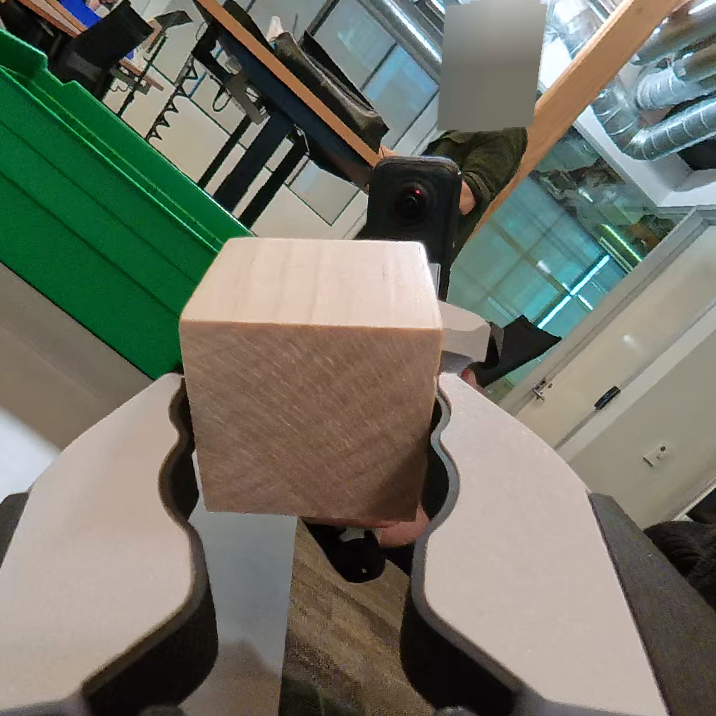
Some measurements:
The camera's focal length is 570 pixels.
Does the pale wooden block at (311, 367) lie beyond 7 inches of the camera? Nope.
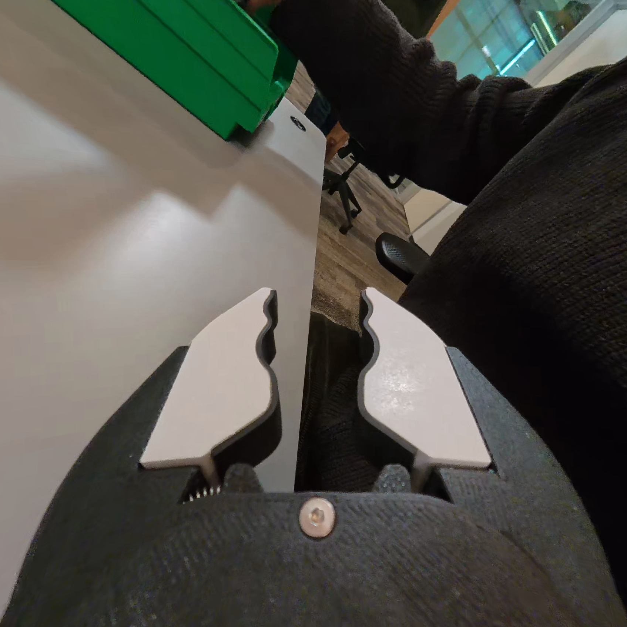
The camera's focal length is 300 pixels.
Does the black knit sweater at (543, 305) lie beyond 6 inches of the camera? Yep.
